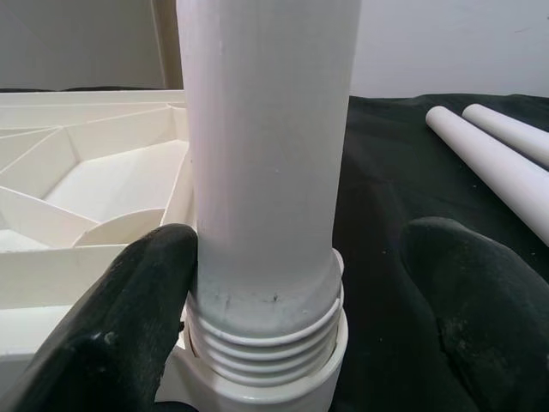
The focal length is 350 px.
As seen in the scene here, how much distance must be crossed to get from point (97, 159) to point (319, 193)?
0.280 meters

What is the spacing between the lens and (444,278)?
2.99 inches

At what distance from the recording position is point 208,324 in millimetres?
86

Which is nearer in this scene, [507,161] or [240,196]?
[240,196]

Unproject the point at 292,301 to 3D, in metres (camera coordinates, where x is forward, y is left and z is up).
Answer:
(0.083, -0.004, -0.024)

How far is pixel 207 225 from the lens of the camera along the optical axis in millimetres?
82

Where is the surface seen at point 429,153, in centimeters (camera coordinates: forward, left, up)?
(33.1, -14.8, 4.7)

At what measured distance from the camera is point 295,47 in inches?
2.49

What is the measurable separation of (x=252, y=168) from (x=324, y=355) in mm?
56

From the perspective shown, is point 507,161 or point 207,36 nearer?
point 207,36

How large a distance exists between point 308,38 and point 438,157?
300mm

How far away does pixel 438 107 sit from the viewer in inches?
15.03

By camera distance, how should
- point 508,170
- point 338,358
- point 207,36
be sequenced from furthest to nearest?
point 508,170 → point 338,358 → point 207,36

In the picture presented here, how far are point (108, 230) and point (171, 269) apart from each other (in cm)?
11.2

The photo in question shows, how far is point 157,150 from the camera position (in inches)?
12.35

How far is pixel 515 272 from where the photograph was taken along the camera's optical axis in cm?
6.6

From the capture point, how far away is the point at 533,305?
60 mm

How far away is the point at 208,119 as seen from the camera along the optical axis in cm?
7.2

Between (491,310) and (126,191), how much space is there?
0.774 ft

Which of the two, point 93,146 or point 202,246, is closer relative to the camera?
point 202,246

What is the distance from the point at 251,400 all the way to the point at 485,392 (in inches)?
2.02

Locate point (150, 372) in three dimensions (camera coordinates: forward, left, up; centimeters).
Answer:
(6.6, 2.4, -3.3)

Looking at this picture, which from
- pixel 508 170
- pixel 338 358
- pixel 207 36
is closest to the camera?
pixel 207 36
